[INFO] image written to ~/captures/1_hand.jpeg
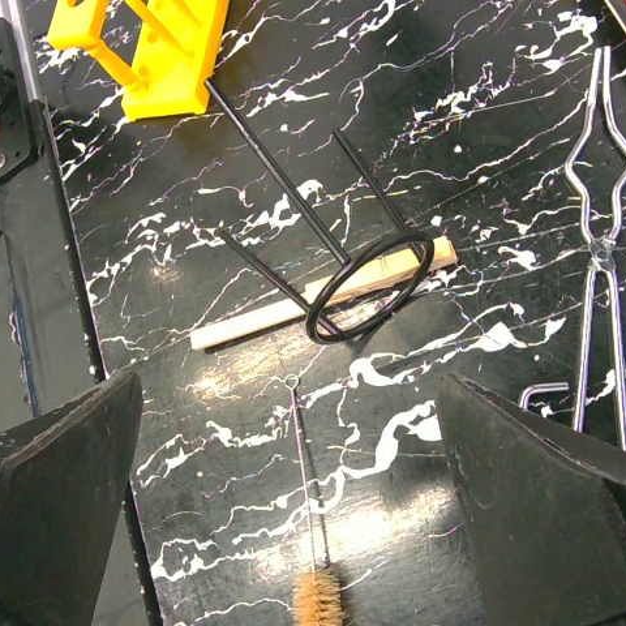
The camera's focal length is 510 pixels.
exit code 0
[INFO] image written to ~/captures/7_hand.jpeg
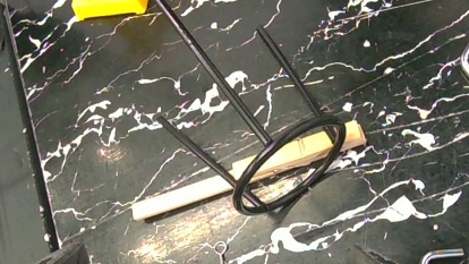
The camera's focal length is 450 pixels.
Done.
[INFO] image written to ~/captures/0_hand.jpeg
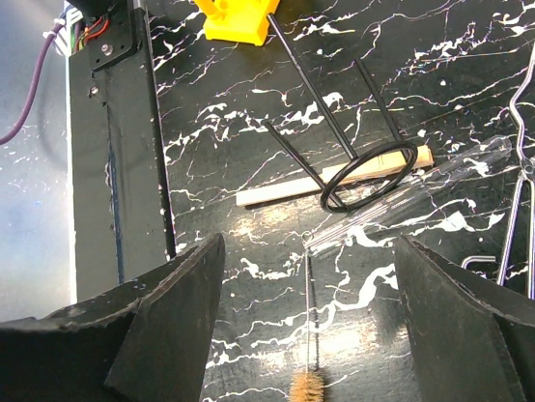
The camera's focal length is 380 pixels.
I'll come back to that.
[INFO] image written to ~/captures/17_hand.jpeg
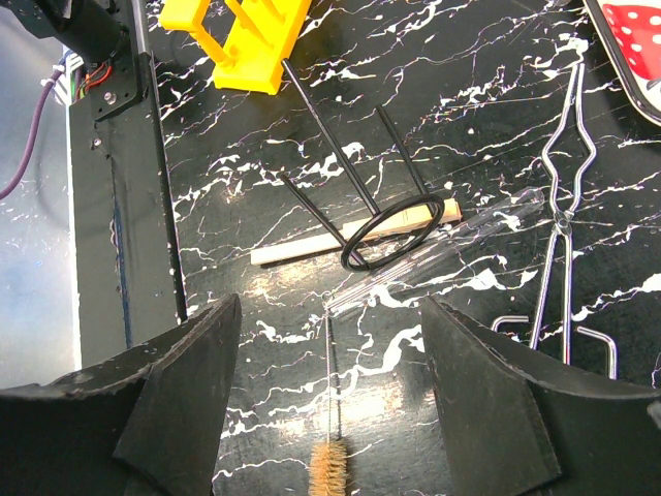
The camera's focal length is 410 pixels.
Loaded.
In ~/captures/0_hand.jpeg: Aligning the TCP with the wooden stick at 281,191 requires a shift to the left.
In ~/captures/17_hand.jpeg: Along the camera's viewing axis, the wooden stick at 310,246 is 0.337 m out.
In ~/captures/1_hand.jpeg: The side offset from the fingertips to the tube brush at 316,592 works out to 0.014 m right.
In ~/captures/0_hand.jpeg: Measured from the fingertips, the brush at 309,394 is 0.184 m away.
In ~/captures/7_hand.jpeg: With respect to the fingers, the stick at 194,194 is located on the left.
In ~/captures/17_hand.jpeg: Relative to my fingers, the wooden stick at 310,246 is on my left.
